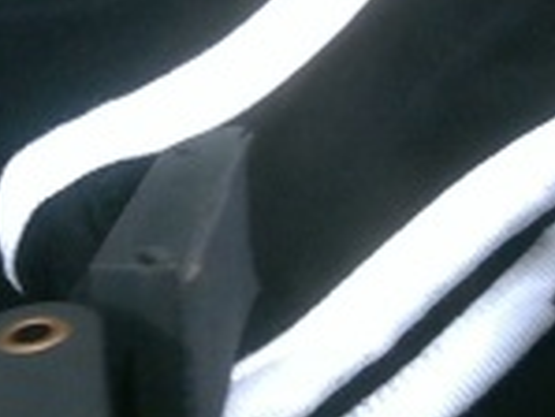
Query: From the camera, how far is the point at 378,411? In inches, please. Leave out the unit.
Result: 3.8
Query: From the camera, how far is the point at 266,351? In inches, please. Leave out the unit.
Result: 3.6
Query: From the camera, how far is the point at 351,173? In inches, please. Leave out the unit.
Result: 4.0
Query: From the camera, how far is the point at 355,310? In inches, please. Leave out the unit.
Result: 3.6
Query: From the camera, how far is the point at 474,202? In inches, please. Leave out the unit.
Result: 3.7
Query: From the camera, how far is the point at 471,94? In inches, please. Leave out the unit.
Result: 4.1
